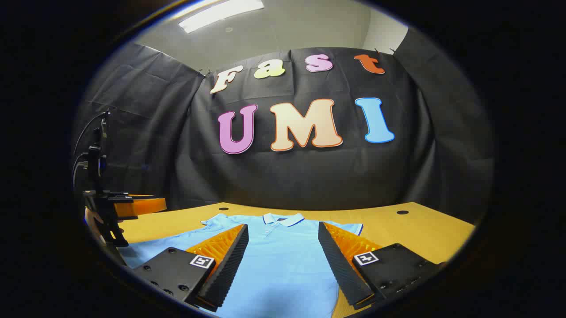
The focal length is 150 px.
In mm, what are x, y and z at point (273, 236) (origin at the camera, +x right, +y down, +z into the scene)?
(-27, 250, 372)

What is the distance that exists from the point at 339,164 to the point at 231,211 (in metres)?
0.594

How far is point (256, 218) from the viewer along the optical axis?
1.770 feet

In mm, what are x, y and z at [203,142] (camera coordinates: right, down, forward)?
(-536, -154, 840)

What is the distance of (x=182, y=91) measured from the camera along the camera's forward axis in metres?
0.810

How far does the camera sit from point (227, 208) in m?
0.681

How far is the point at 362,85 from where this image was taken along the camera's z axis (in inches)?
25.40

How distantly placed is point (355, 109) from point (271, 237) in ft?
2.566

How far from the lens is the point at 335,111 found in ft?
2.232

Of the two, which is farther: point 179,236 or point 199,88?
point 199,88

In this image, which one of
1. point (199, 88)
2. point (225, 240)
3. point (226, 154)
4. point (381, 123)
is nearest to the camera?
point (225, 240)

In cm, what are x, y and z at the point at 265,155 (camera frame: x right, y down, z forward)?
(-8.9, -4.4, 74.5)

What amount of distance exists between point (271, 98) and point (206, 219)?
0.816 m

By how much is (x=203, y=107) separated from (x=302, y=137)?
823mm

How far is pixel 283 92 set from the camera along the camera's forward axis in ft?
2.540

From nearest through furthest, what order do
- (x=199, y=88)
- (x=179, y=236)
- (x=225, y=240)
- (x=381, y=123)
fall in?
(x=225, y=240)
(x=179, y=236)
(x=381, y=123)
(x=199, y=88)

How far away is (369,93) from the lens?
2.062ft

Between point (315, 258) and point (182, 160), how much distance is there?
3.562 feet

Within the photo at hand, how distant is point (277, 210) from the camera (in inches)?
26.97

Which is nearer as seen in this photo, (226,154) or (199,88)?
(226,154)

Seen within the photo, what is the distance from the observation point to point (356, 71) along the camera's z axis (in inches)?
26.00

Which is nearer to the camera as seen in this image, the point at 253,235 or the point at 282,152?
the point at 253,235

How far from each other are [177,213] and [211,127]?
653mm
